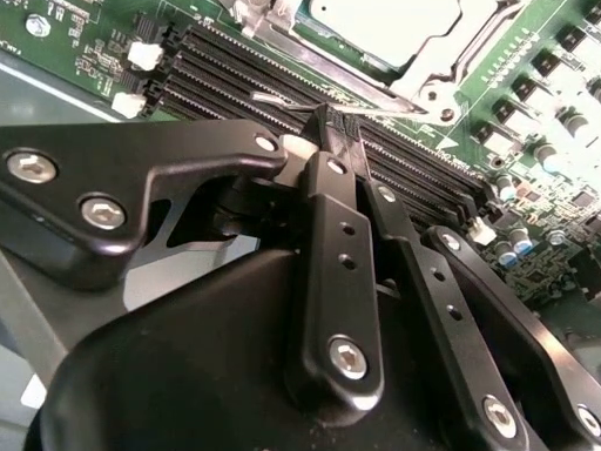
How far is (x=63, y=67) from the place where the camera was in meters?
0.177

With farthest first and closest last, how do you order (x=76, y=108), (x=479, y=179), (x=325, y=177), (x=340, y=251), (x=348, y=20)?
(x=479, y=179)
(x=76, y=108)
(x=348, y=20)
(x=325, y=177)
(x=340, y=251)

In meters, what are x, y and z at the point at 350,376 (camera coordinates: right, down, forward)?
(0.007, 0.022, 0.067)

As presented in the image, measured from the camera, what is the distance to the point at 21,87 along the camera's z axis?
0.169 m

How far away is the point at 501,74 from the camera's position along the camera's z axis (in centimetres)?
16.9

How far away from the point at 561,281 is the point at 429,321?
0.179 meters

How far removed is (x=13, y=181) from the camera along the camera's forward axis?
0.228ft

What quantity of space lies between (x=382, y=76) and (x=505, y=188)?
2.77 inches

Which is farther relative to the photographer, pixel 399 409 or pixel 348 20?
pixel 348 20

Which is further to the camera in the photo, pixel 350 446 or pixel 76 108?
pixel 76 108

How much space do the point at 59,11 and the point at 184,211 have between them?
4.16 inches

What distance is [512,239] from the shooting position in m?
0.213

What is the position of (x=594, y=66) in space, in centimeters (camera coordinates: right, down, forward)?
(10.4, -5.6, 16.4)

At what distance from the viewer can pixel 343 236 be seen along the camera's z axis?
9.7 centimetres

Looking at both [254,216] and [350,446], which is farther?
[254,216]

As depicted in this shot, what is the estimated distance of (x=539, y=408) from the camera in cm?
9.5

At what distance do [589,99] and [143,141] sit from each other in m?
0.164

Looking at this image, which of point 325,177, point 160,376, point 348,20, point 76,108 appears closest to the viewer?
point 160,376

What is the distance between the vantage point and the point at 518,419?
0.076m

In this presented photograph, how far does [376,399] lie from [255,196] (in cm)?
6.3

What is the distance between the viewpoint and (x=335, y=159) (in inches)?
5.10

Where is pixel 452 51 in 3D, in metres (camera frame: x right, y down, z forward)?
(0.052, -0.060, 0.159)

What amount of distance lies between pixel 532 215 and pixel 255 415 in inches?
7.30
